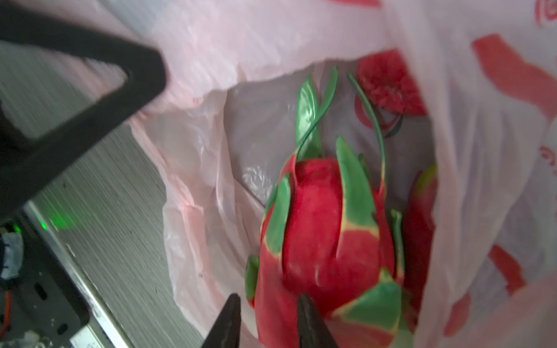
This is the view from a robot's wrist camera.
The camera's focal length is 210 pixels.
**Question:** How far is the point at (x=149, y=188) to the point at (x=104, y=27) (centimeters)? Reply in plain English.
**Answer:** The Euclidean distance from the point at (x=149, y=188) to the point at (x=104, y=27) measures 13.7 cm.

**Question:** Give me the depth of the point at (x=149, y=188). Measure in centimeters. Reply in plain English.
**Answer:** From the lens, the point at (x=149, y=188) is about 18.9 cm away.

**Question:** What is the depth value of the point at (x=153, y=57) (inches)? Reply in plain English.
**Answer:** The range from the camera to the point at (x=153, y=57) is 3.3 in.

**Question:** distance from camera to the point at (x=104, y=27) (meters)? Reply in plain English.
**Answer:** The point at (x=104, y=27) is at a depth of 0.078 m.

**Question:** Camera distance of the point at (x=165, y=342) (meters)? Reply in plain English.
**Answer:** Seen from the camera, the point at (x=165, y=342) lies at a depth of 0.182 m.

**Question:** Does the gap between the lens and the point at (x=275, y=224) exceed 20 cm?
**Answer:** no

